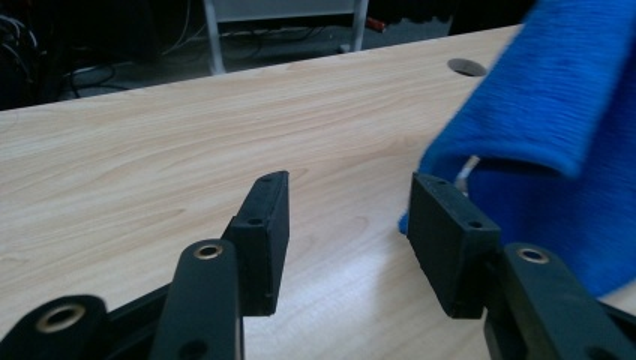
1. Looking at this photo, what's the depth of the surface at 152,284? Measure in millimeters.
I'd say 193 millimeters.
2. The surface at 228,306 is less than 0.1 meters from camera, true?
yes
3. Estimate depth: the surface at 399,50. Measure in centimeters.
Maybe 44 centimeters.
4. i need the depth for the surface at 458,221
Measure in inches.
The depth is 3 inches.
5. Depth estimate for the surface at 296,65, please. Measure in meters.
Approximately 0.39 meters.
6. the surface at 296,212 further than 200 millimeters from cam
yes
